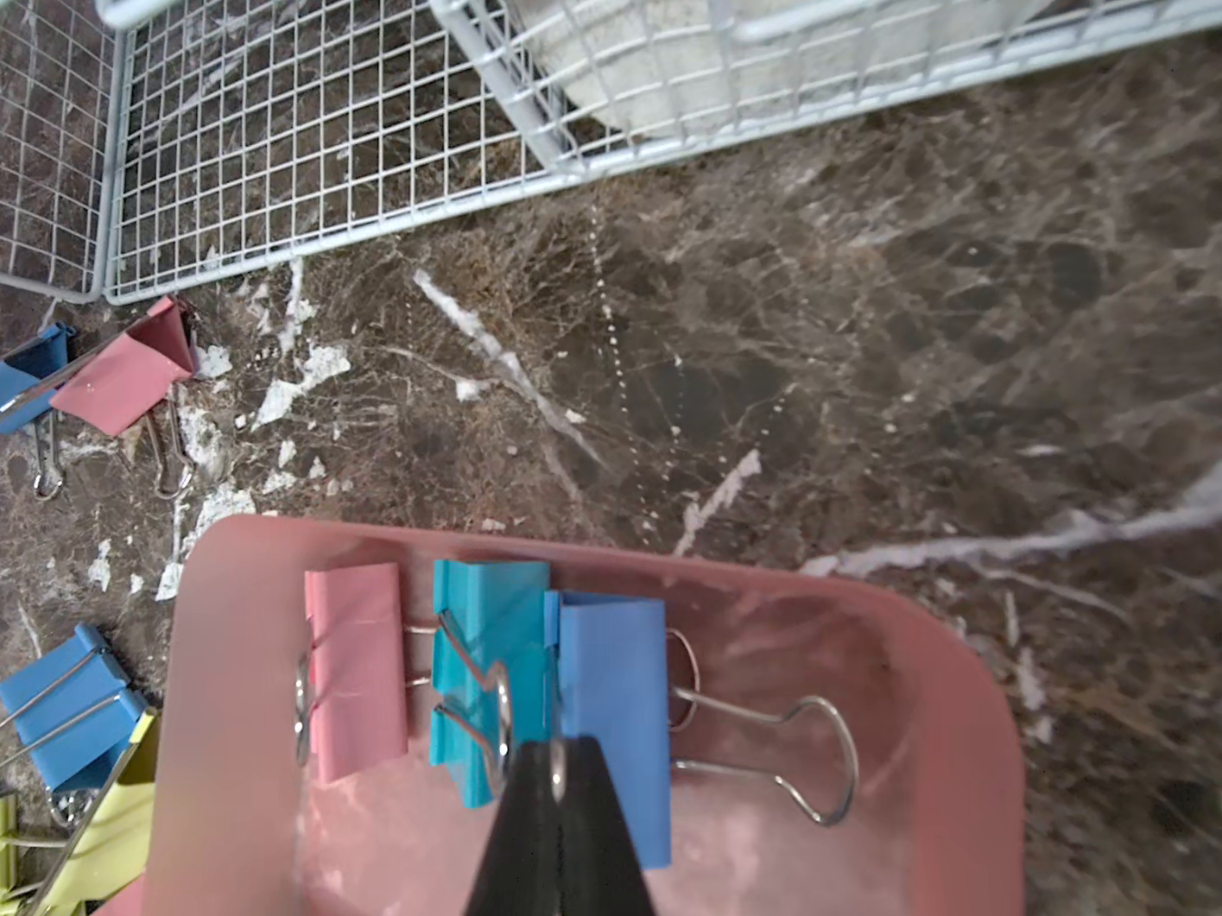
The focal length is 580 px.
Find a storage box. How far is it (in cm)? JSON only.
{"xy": [230, 643], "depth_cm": 16.7}
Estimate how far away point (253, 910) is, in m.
0.170
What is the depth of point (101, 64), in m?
0.280
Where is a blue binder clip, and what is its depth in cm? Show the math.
Pixel: (615, 686)
Edges: (559, 731), (669, 730)
Span in pixels = sqrt((669 - 559)^2 + (731 - 730)^2) = 110 px
Physical span: about 2.4 cm
Depth = focal length * physical span / span in pixels = 580 * 2.4 / 110 = 12.7 cm
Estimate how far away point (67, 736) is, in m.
0.208
